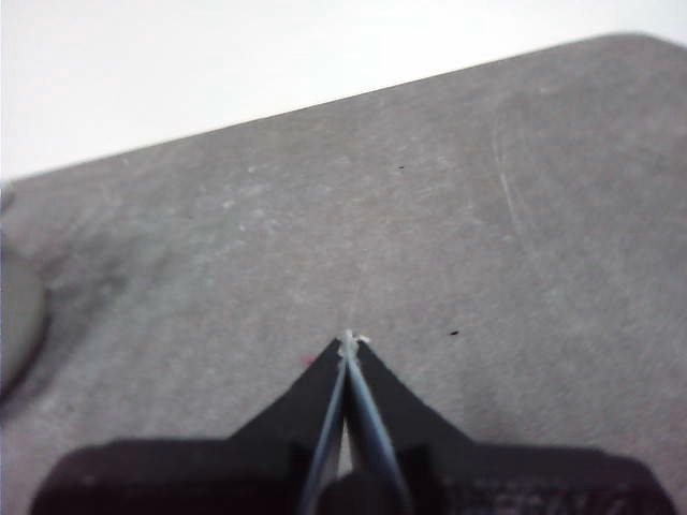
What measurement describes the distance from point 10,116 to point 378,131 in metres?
0.553

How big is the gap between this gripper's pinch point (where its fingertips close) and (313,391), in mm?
39

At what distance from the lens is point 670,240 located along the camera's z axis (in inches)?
12.21

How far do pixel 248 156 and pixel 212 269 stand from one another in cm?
25.4

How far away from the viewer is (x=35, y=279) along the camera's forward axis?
375 millimetres

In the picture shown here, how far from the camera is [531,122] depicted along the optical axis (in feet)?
1.669

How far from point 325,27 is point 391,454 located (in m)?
0.677

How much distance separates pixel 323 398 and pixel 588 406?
185 mm

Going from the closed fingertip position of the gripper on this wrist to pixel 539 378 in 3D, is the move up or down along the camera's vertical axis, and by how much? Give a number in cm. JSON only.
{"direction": "down", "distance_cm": 3.7}

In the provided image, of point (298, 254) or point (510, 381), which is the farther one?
point (298, 254)

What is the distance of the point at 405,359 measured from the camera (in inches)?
10.98

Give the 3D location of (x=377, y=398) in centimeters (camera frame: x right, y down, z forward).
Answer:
(0.5, 2.8, 9.3)

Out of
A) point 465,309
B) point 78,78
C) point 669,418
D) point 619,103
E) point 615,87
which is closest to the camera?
point 669,418

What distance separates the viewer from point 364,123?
62.4 centimetres

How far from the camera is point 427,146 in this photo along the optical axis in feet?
1.703

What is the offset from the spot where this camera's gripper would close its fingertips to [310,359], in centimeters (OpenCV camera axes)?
(-2.5, 3.8, 16.3)

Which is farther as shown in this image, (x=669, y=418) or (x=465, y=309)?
(x=465, y=309)

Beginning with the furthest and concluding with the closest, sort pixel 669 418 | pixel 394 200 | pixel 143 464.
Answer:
pixel 394 200
pixel 669 418
pixel 143 464

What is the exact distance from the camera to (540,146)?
18.09 inches

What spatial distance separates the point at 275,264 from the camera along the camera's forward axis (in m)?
0.395

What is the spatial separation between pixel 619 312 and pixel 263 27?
58.0 cm

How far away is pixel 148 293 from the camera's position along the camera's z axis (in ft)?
1.319

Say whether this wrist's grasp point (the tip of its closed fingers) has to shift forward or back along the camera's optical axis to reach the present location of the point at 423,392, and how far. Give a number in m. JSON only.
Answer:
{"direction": "forward", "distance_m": 0.124}

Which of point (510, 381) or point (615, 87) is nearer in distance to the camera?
point (510, 381)

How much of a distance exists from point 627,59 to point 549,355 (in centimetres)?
50.9

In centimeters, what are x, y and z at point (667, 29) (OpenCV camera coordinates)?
(43.9, -31.6, 67.2)

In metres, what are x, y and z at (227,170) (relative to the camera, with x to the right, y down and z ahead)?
(-0.154, -0.106, 0.596)
